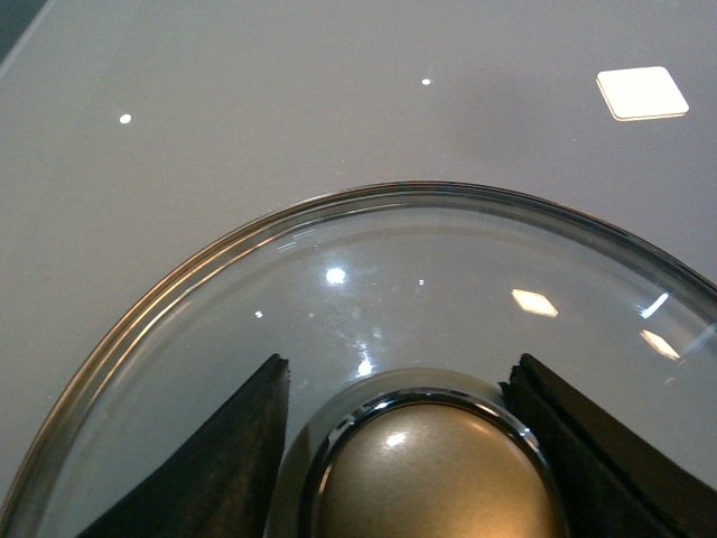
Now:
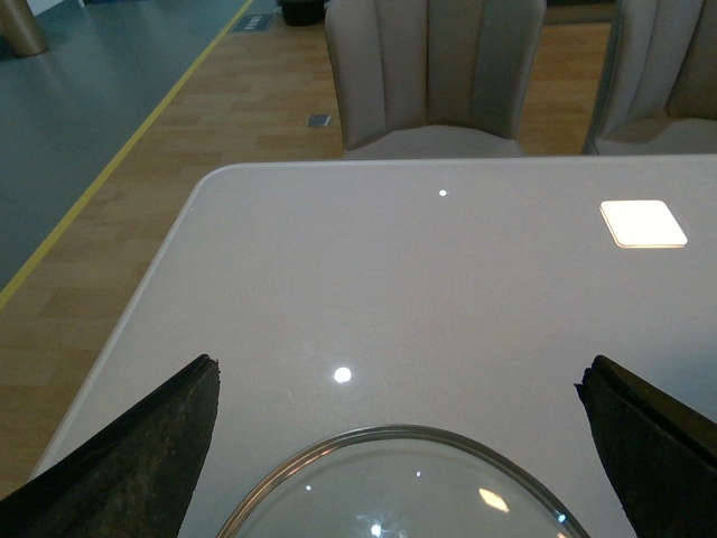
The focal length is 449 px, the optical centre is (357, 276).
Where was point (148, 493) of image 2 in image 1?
on the gripper
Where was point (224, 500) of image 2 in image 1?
[112, 324]
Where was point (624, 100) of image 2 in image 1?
out of view
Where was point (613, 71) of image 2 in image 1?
out of view
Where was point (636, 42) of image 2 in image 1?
out of view
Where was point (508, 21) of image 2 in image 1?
out of view
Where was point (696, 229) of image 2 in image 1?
out of view
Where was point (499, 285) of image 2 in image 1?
[537, 16]
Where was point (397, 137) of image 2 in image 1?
out of view
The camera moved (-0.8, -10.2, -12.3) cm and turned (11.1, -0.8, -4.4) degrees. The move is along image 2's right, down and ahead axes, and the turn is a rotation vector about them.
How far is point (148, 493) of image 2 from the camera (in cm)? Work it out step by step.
In image 1: it moves with the camera, so can't triangulate
Estimated depth ≈ 7.3 cm
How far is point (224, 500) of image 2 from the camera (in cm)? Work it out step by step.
In image 1: (112, 324)
Lens distortion: small
With the camera's turn undone = (112, 324) rotated by (-11.1, 0.8, 4.4) degrees = (105, 394)
Disparity in x = 105 - 224 = -119 px
Pixels from centre = 105 - 357 = -252 px
Depth = (focal length · move right - pixels from centre · move ahead) / disparity = (449 · (-0.8) - (-252) · (-12.3)) / (-119) = (-359.2 - 3099.6) / (-119) = -3458.8 / (-119) = 29.1 cm
